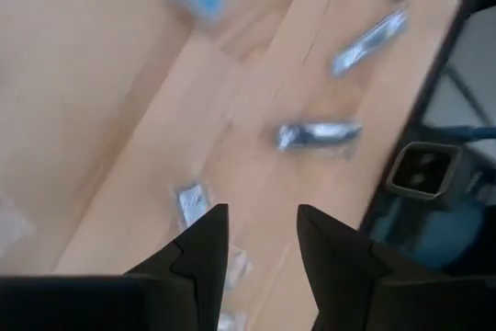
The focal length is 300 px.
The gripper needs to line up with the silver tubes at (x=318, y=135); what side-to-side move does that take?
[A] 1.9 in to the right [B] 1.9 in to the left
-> A
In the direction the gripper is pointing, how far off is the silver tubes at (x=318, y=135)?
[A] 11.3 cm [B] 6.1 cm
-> A
